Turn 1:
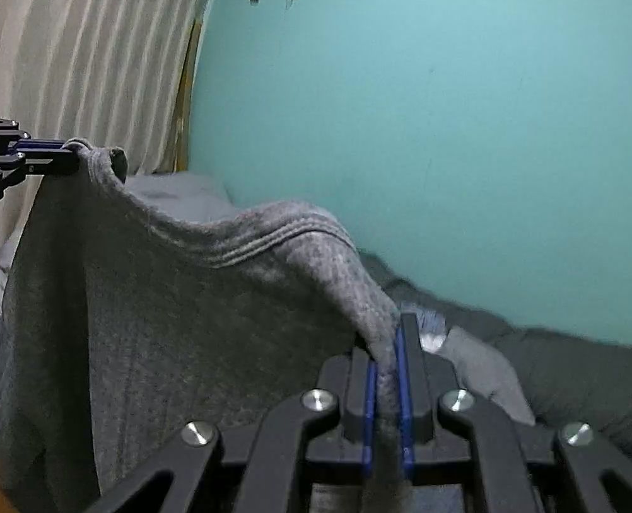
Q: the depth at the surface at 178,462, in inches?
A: 2.5 in
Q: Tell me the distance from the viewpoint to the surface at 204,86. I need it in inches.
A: 78.1 in
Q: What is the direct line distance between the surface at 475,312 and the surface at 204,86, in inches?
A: 71.2 in
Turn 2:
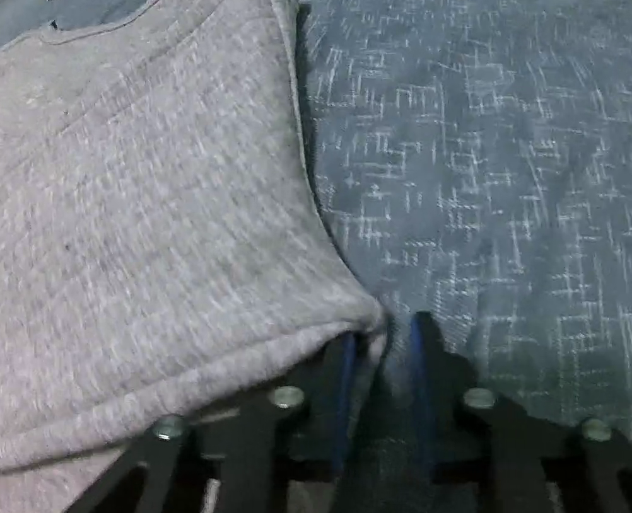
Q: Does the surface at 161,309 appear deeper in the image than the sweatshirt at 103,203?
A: no
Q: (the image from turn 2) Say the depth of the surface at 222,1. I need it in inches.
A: 7.2 in
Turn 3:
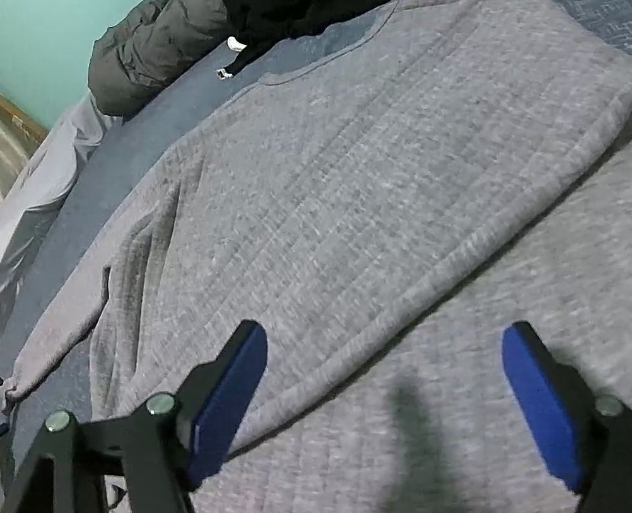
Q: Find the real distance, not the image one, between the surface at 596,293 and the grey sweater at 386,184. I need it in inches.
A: 4.9 in
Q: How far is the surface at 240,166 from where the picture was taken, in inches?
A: 13.3 in
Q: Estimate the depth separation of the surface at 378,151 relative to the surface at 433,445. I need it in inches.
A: 3.8 in
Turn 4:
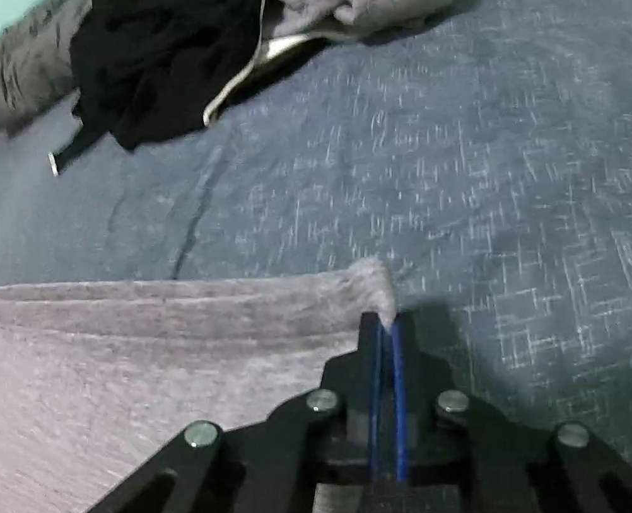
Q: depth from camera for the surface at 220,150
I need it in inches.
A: 12.2 in
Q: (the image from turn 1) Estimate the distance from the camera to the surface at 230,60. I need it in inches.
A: 72.3 in
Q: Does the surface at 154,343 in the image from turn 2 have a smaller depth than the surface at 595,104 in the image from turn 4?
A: yes
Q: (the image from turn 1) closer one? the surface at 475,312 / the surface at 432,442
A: the surface at 432,442
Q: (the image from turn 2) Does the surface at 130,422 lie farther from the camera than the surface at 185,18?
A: no
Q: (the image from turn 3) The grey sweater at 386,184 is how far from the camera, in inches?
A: 8.2 in
